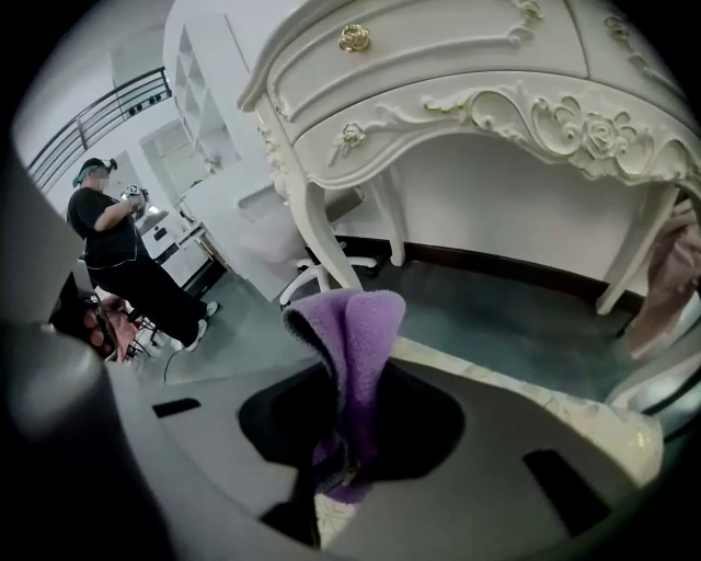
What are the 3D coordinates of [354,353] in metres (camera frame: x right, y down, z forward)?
(0.000, 0.044, 0.091)

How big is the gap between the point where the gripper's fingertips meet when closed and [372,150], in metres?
0.207

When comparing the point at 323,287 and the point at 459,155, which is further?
the point at 323,287

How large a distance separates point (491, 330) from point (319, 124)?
688 millimetres

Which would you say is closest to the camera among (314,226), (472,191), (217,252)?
(314,226)

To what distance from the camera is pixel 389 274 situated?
0.802 metres

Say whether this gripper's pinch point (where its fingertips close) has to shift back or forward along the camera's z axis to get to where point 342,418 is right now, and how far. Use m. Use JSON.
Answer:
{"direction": "back", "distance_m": 0.018}

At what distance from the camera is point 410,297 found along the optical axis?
666mm

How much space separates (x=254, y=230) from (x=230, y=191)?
0.305 m

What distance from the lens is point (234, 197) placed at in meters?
0.667

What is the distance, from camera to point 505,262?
50.8 cm

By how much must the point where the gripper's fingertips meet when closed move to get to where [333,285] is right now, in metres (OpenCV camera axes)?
(-0.096, -0.010, 0.733)

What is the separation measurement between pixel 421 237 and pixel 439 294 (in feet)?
0.870

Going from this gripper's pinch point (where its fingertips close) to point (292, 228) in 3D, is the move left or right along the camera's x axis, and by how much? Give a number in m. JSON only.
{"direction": "left", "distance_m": 0.168}

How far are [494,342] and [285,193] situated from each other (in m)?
0.743

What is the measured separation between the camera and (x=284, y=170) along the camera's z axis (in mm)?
291

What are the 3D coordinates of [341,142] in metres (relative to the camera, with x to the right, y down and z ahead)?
(-0.015, -0.163, 0.168)

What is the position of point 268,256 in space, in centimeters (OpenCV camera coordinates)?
(-25.2, -6.0, 45.8)

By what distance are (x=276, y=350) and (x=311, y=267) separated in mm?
430

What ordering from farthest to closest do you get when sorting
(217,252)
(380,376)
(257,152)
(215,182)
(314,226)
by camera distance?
(217,252) → (257,152) → (215,182) → (314,226) → (380,376)

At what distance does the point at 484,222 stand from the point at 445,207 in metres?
0.155

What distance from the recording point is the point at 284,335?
73.8 centimetres

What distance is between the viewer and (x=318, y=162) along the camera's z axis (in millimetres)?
212

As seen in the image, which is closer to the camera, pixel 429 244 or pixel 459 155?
pixel 459 155

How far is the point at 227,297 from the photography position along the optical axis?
124.4cm

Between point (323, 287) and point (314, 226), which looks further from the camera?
point (323, 287)

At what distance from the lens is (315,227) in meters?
0.365
